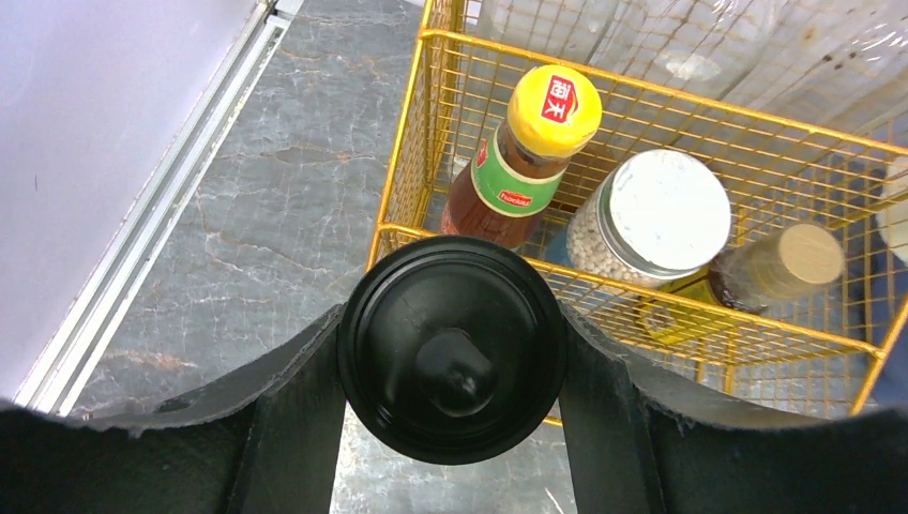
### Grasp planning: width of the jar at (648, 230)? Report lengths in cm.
6.6 cm

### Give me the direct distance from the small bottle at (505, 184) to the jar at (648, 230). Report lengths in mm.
65 mm

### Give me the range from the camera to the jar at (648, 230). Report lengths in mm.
199 mm

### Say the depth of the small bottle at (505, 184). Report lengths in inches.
7.8 in

